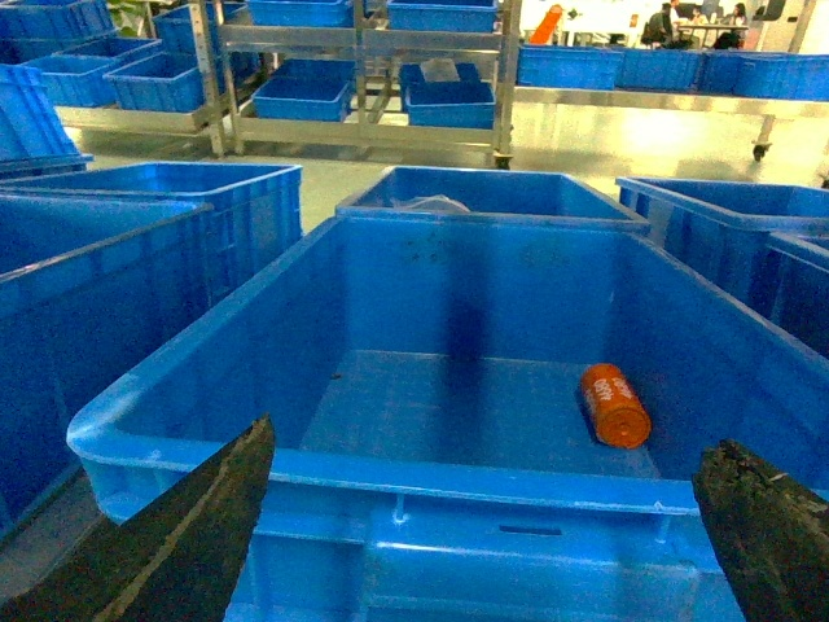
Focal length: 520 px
Poking the orange cap at <619, 420> so it moves toward the image's vertical centre line: right or left side?
(a) right (b) left
a

A hand reaching in from which edge of the photo is more likely to knock the orange cap at <619, 420>, right or left?
(a) right (b) left
a

